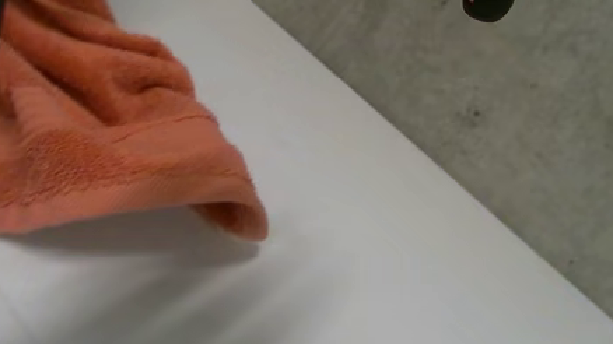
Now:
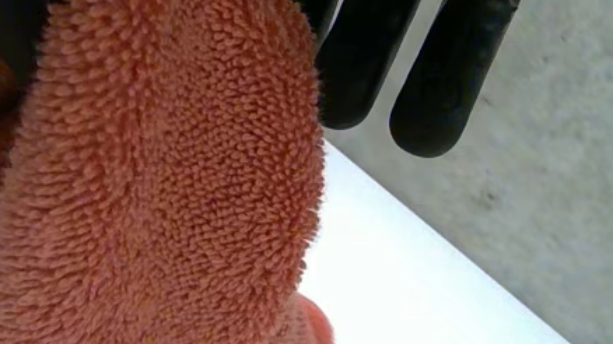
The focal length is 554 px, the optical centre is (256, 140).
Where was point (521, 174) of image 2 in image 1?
[510, 90]
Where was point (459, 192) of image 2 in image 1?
[445, 108]
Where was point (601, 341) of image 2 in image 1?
[575, 259]
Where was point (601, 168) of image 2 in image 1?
[592, 84]
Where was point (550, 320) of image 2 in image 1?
[527, 239]
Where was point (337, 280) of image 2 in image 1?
[317, 184]
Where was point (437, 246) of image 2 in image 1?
[419, 162]
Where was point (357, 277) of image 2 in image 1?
[337, 184]
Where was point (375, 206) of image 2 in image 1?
[358, 119]
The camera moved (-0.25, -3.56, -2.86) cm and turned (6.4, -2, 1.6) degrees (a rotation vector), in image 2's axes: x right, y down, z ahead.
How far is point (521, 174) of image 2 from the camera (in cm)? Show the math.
In image 1: (510, 90)
Lens distortion: small
Without the rotation = (510, 90) rotated by (-6.4, 2, -1.6) degrees = (532, 144)
Shift in y = 144 − 174 = -30 px
Pixels from centre = 144 − 140 = 4 px
Depth = (focal length × move down − pixels from centre × move ahead) ÷ shift = (554 × (-3.56) − 4 × (-2.86)) ÷ (-30) = (-1972.24 − (-11.44)) ÷ (-30) = -1960.8 ÷ (-30) = 65.4 cm
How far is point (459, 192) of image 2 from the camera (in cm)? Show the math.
In image 1: (445, 108)
Lens distortion: small
Without the rotation = (445, 108) rotated by (-6.4, 2, -1.6) degrees = (467, 164)
Shift in y = 164 − 192 = -28 px
Pixels from centre = 164 − 140 = 24 px
Depth = (focal length × move down − pixels from centre × move ahead) ÷ shift = (554 × (-3.56) − 24 × (-2.86)) ÷ (-28) = (-1972.24 − (-68.64)) ÷ (-28) = -1903.6 ÷ (-28) = 68.0 cm
